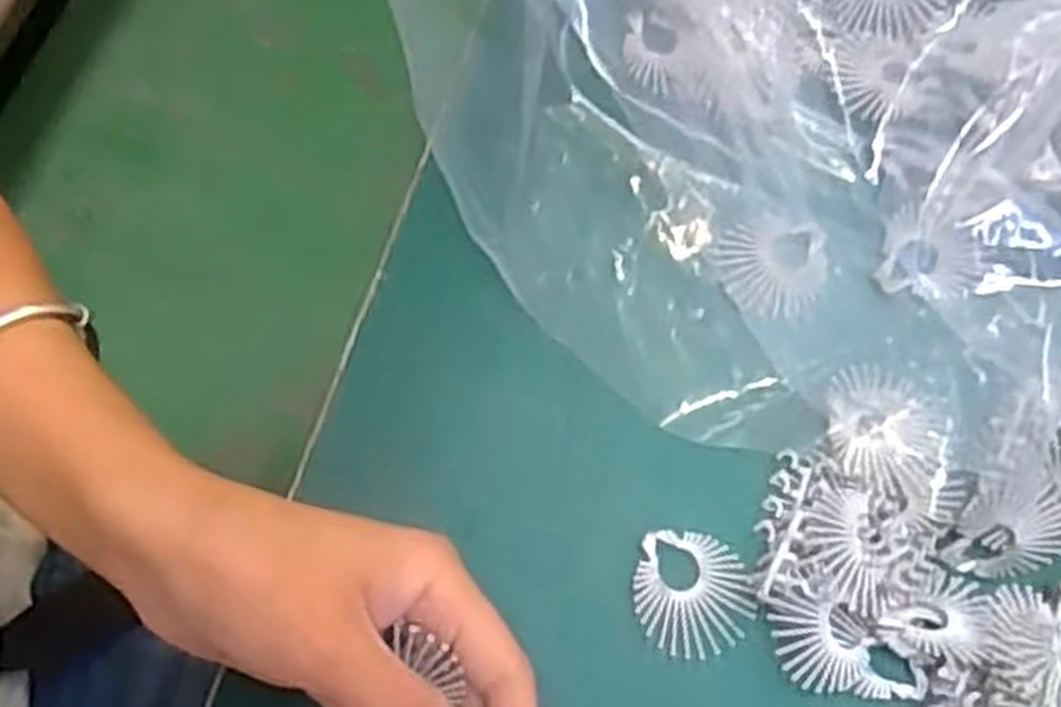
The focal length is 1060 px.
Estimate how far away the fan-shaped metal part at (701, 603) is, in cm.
35.3
